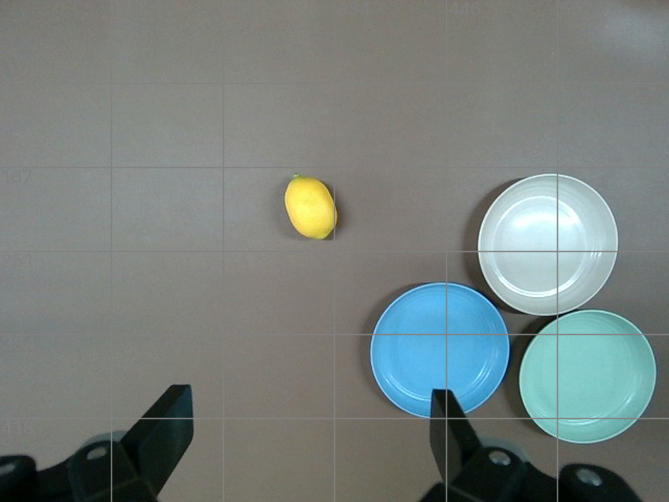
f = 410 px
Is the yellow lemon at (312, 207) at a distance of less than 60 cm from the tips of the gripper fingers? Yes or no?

yes

